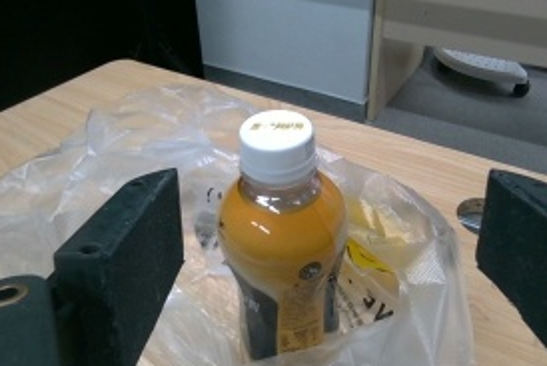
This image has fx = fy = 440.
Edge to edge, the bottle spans 5.4 cm.
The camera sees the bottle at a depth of 17.4 cm.
